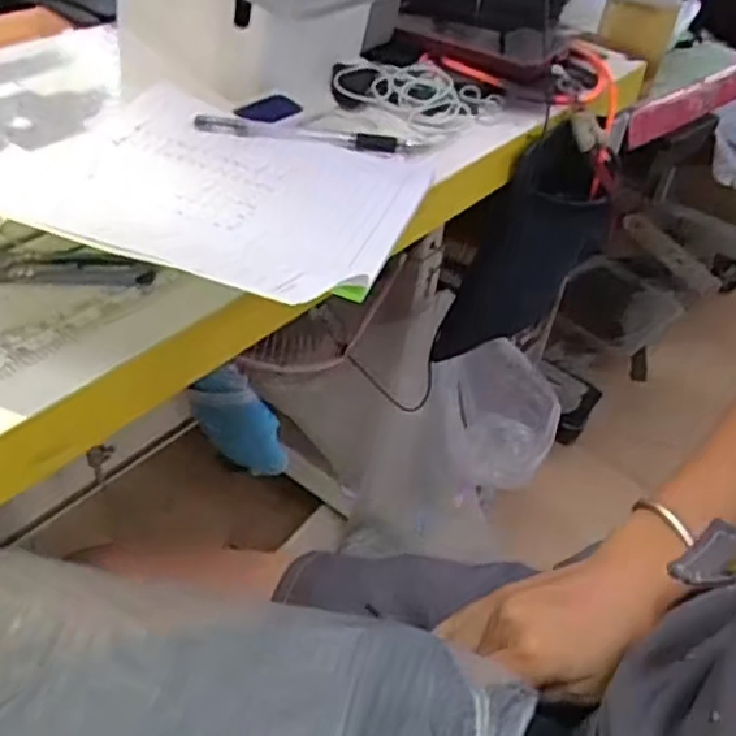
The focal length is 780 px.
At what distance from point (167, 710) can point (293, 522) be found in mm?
849

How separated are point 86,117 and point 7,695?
36.0cm

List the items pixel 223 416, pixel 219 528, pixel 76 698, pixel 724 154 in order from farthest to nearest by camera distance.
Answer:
pixel 219 528 → pixel 724 154 → pixel 223 416 → pixel 76 698

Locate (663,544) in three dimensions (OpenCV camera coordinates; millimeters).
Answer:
(147, 87, 385)

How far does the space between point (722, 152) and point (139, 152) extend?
77.9 centimetres

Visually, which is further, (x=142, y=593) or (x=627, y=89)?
(x=627, y=89)

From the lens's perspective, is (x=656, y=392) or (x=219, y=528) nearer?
(x=219, y=528)

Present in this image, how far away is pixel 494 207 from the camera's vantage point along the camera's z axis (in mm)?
605

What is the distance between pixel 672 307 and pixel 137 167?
1.30 m

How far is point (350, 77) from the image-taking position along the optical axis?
586 mm

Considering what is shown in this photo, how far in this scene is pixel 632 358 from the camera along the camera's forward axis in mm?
1430

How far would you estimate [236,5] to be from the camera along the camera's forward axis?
0.51m

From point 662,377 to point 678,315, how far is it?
0.513ft

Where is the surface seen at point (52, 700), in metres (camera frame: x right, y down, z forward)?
(-0.112, 0.119, 0.277)

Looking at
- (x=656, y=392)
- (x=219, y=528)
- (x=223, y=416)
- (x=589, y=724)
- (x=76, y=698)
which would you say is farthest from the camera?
(x=656, y=392)

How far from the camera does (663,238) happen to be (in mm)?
1519

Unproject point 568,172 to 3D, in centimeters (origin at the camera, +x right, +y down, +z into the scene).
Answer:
(15.7, -15.3, 60.8)

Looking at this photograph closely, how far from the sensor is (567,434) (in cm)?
130.4

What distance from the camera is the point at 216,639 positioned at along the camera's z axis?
31.4 centimetres

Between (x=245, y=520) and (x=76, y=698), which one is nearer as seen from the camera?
(x=76, y=698)

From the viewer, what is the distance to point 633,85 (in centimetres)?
72.1

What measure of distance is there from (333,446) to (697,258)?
0.98 metres

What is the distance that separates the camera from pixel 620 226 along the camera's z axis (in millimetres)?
1439
